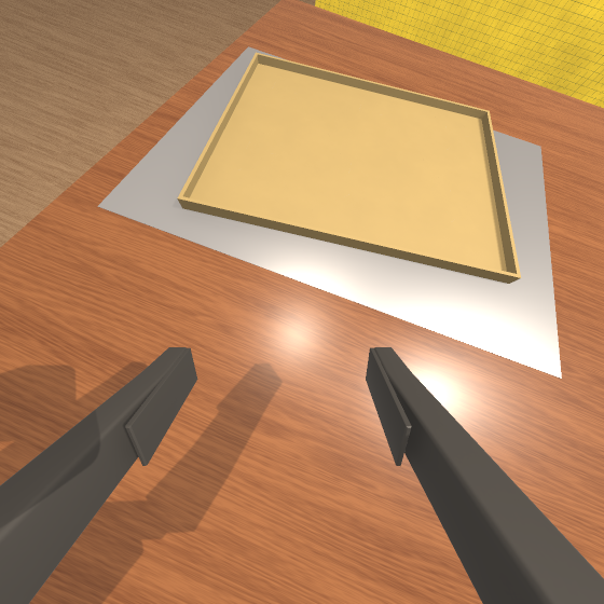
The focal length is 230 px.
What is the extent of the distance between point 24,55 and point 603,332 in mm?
3083

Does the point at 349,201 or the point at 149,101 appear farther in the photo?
the point at 149,101

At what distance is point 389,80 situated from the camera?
331 millimetres

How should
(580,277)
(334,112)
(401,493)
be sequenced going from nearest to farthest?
(401,493) → (580,277) → (334,112)

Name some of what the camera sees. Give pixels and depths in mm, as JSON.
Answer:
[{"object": "tray", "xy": [358, 168], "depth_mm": 252}]

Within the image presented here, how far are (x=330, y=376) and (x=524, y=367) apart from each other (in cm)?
16.5

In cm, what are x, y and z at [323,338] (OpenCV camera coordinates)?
(1.7, 2.9, 18.3)

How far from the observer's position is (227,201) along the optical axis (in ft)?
0.714

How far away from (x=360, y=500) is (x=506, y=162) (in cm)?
39.9

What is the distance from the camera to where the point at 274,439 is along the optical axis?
0.154 m

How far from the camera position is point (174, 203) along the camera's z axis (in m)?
0.214

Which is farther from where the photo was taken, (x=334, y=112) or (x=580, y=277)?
(x=334, y=112)

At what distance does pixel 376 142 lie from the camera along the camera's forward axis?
272 mm

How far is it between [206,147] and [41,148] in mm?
1891

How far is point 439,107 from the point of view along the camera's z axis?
0.310m

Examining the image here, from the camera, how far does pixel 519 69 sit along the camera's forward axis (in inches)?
19.36

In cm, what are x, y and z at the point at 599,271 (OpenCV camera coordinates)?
(30.9, -3.2, 24.0)

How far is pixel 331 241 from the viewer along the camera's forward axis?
8.42 inches
